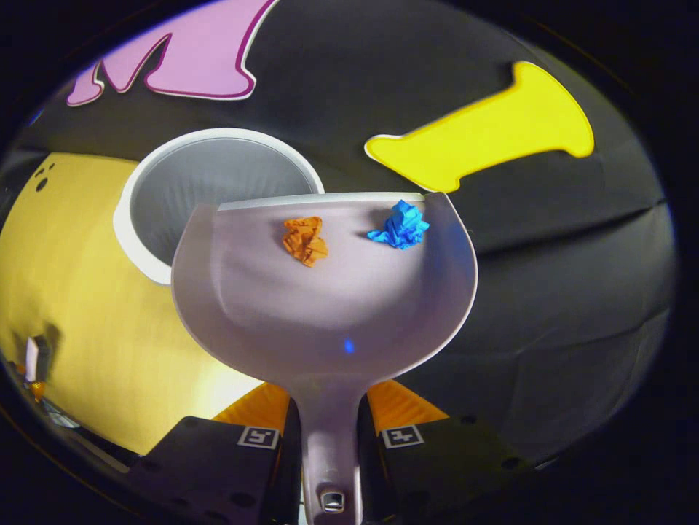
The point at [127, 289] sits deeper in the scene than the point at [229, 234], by 4.1 inches.
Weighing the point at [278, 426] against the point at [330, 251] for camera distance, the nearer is the point at [278, 426].
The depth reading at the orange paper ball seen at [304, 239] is 6.5 inches.
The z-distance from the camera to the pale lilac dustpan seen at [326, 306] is 6.3 inches.
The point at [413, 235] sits 6.6 inches from the camera.
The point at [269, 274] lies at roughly 6.4 inches from the camera.
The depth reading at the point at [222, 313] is 5.6 inches.
